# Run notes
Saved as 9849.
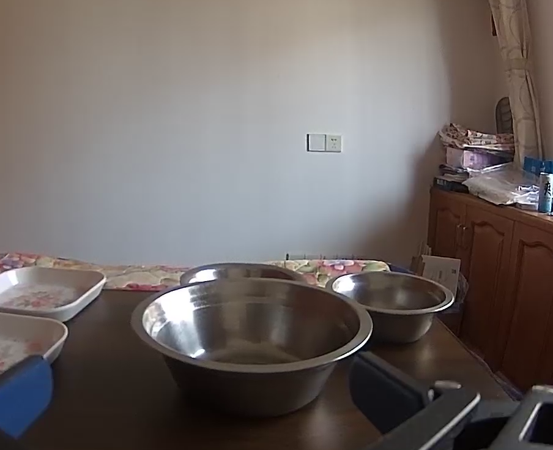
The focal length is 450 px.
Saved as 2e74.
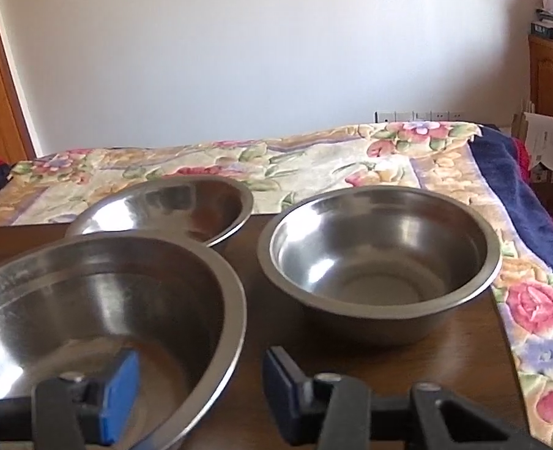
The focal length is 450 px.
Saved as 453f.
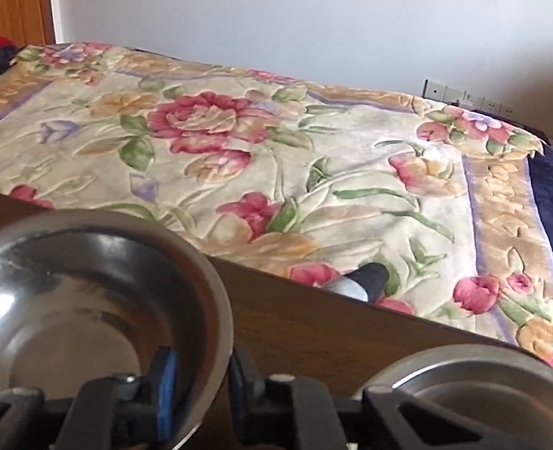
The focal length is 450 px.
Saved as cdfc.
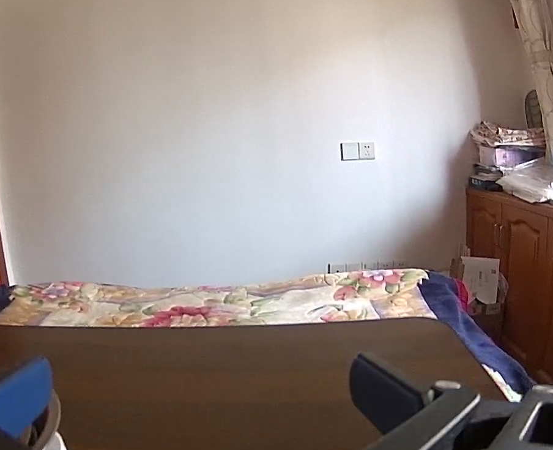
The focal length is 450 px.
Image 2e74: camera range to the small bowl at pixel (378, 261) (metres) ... 0.3
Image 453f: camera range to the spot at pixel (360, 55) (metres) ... 1.7
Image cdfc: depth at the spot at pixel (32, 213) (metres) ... 2.2
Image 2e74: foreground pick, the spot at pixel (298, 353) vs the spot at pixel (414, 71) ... spot at pixel (298, 353)
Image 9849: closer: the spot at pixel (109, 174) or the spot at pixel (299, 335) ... spot at pixel (299, 335)
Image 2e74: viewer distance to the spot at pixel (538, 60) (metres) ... 1.6
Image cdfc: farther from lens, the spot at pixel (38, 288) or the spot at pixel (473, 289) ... spot at pixel (473, 289)
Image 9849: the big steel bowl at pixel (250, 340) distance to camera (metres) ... 0.4
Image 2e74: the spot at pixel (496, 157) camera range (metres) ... 1.0
